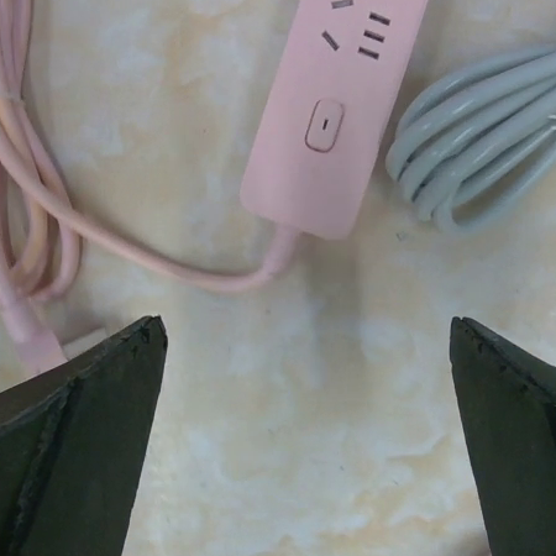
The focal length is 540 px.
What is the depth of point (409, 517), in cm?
22.0
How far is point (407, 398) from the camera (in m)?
0.219
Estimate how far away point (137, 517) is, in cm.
23.3
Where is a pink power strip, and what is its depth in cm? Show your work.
Location: (345, 90)
Endpoints: (278, 69), (392, 106)
Size in the image = √((392 - 278)² + (106 - 69)²) = 120 px
Actual size ≈ 4.3 cm
Distance = focal length · actual size / size in the image = 540 · 4.3 / 120 = 19.4 cm
